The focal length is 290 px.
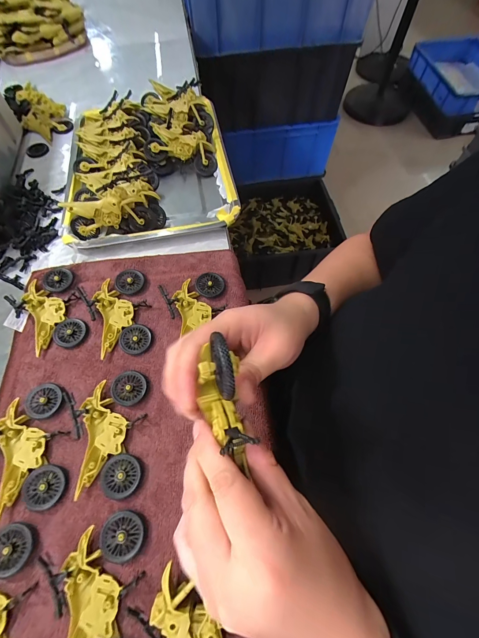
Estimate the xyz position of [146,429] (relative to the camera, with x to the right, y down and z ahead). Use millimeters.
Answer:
(-98, 116, 300)

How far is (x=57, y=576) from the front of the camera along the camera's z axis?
236mm

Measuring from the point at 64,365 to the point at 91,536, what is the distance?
17.6 cm

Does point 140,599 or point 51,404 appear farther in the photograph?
point 51,404

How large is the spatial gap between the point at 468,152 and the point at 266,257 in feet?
3.867

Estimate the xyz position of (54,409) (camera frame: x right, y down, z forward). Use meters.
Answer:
(-0.198, 0.097, 0.304)

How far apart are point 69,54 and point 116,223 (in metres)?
0.600

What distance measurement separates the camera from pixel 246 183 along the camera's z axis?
4.245 ft

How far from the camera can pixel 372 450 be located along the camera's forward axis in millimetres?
194

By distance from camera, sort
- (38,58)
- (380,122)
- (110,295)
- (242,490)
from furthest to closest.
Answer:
1. (380,122)
2. (38,58)
3. (110,295)
4. (242,490)

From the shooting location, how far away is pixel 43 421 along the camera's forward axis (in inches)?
11.91

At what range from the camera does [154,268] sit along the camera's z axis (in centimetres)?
39.5

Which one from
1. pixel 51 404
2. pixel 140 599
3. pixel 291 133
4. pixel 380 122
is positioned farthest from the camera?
pixel 380 122

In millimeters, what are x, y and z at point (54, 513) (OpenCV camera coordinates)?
(-174, 182, 268)

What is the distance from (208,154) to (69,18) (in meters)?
0.550

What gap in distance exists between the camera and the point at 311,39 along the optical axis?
904 mm

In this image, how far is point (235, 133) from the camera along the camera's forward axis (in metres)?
1.052

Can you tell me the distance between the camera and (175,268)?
1.300 ft

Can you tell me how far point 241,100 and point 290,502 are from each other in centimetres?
112.8

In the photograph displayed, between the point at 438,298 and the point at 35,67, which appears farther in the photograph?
the point at 35,67

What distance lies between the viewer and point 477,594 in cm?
13.7

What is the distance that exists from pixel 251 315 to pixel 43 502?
0.870 feet

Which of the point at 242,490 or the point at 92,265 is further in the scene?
the point at 92,265
